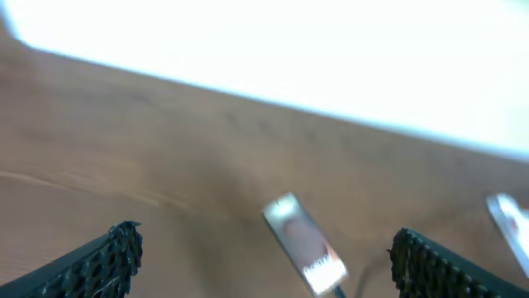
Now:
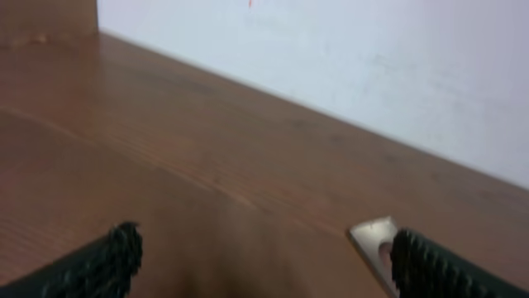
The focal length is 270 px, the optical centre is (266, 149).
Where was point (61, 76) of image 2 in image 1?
[6, 120]
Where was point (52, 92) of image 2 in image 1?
[5, 141]
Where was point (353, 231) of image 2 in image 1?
[264, 211]
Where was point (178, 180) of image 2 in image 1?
[133, 202]
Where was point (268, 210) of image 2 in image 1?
[203, 210]
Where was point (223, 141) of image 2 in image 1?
[164, 154]
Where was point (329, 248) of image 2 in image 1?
[247, 229]
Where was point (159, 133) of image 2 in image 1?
[109, 161]
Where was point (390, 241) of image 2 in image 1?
[291, 213]
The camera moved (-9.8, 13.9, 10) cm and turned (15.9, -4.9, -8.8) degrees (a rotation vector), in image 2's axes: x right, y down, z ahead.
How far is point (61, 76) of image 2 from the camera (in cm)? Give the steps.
In image 1: (6, 120)
Lens distortion: small
With the camera's turn undone = (6, 120) rotated by (-15.9, 4.9, 8.8) degrees = (51, 160)
Disparity in y = 160 - 76 = 84 px
Pixels from centre = 160 - 149 = 11 px
Depth = (focal length * move down - pixels from centre * move ahead) / disparity = (270 * 13.9 - 11 * 10) / 84 = (3753 - 110) / 84 = 3643 / 84 = 43.4 cm
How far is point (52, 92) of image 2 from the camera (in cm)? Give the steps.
In image 1: (5, 141)
Lens distortion: small
With the camera's turn undone = (5, 141) rotated by (-15.9, 4.9, 8.8) degrees = (42, 178)
Disparity in y = 178 - 92 = 86 px
Pixels from centre = 178 - 149 = 29 px
Depth = (focal length * move down - pixels from centre * move ahead) / disparity = (270 * 13.9 - 29 * 10) / 86 = (3753 - 290) / 86 = 3463 / 86 = 40.3 cm
